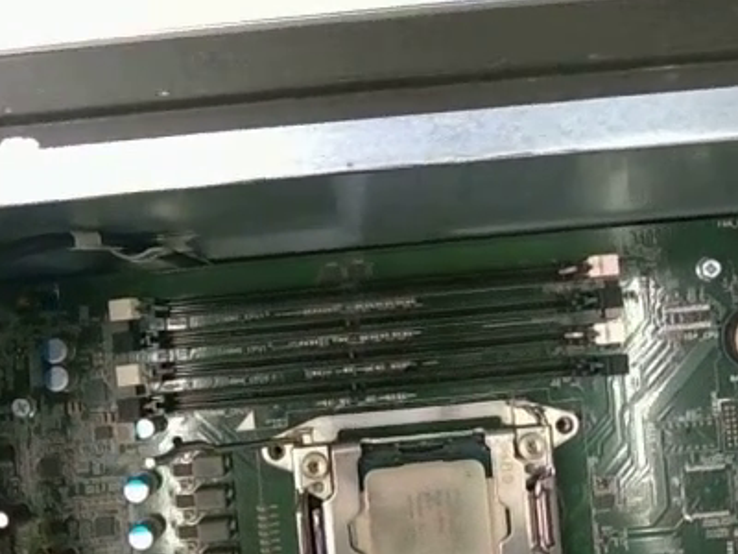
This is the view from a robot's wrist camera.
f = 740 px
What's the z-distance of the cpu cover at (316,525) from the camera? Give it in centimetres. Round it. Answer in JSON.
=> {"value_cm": 23}
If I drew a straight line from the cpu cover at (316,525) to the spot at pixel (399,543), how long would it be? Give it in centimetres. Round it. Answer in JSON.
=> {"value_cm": 3}
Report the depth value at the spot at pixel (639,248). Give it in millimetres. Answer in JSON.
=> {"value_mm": 243}
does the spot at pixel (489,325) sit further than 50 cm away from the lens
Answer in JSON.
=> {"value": false}
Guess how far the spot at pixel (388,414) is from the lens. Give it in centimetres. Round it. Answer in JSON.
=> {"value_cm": 24}
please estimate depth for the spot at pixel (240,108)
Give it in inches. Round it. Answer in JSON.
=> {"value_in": 4}
